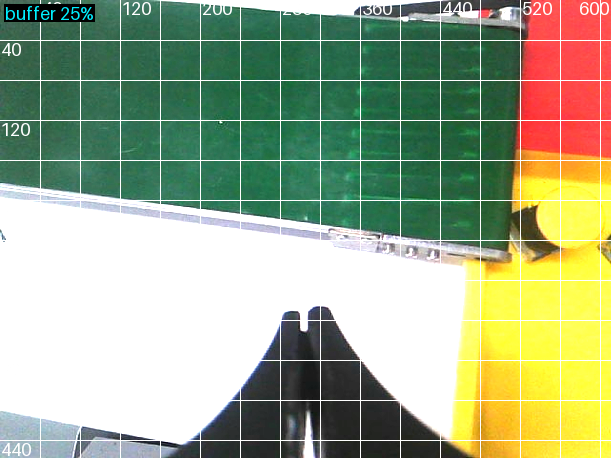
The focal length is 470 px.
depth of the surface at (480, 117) 304 millimetres
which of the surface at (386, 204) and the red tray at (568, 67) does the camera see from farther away The red tray at (568, 67)
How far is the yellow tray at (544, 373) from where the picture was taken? 335 millimetres
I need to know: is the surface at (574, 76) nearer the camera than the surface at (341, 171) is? Nope
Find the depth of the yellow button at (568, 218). 280 millimetres
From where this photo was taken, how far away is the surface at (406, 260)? 362 millimetres
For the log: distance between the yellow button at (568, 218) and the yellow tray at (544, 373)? 124 millimetres
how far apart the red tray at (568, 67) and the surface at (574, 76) 9 millimetres
